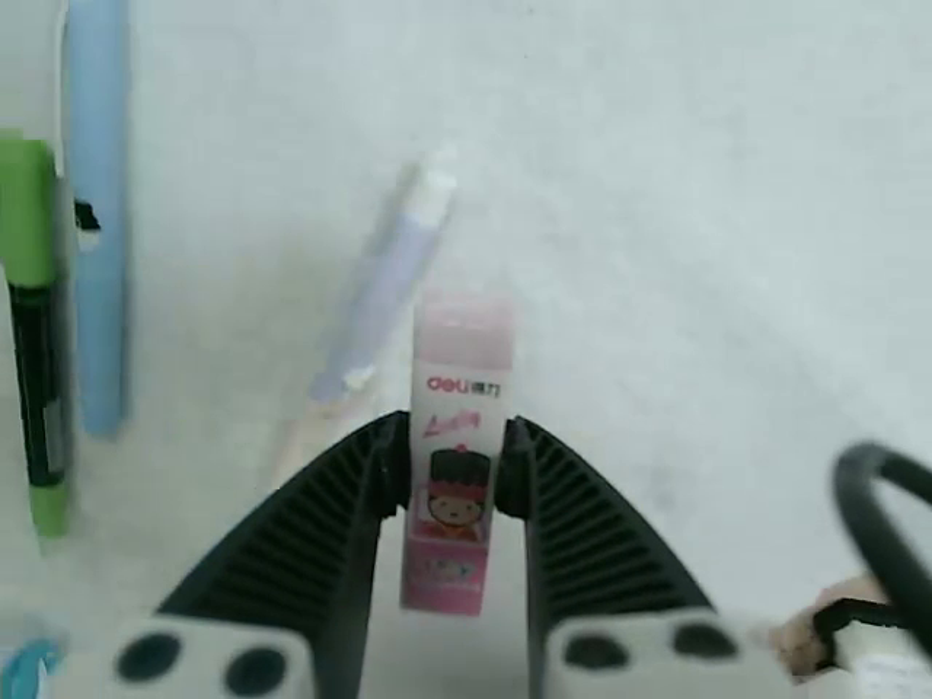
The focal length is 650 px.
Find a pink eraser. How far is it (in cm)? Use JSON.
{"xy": [468, 415], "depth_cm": 12.1}
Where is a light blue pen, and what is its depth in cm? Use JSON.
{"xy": [95, 28], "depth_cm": 16.6}
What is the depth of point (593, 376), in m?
0.21
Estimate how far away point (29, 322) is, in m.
0.20
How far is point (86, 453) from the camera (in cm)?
22.1
